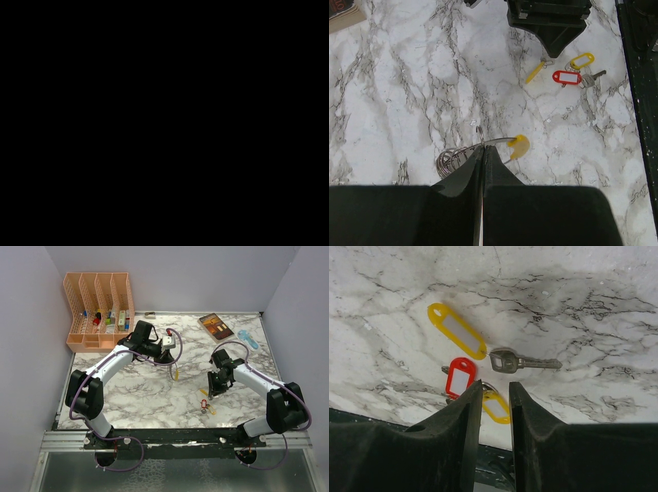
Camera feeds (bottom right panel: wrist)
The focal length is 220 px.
What distance separates the yellow tag @ <456, 331> from the camera in cm? Roughly is fine. Leave out the unit.
14

how much distance between gripper fingers and the bare key @ <523, 360>
Measure in cm. Roughly is fine. Leave out the unit.
3

Determine the left-right offset of the red tag @ <459, 376> from the fingertips. Measure in cm. Roughly is fine. Leave out the unit. Positive means right.
-3

What's the distance from my viewpoint to the red tag @ <459, 376> in cm? Roughly is fine. Leave out the unit.
19

